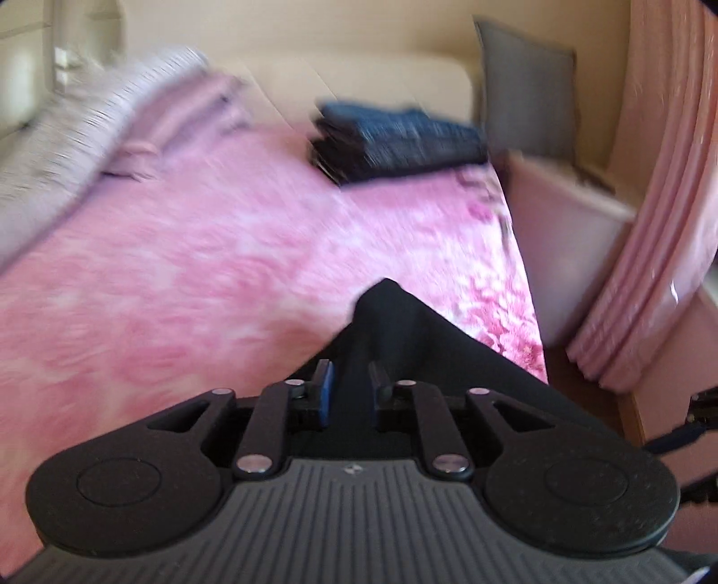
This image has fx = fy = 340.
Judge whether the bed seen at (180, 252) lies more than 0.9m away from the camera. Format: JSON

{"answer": false}

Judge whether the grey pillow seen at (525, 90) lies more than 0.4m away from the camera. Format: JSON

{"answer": true}

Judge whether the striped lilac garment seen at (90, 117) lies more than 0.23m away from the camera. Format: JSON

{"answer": true}

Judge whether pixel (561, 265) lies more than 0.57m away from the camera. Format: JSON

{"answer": true}

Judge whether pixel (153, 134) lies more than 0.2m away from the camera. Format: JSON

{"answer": true}

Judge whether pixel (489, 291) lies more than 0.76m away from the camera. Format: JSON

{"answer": false}

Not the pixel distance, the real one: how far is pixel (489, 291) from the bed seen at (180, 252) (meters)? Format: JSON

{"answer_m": 0.376}

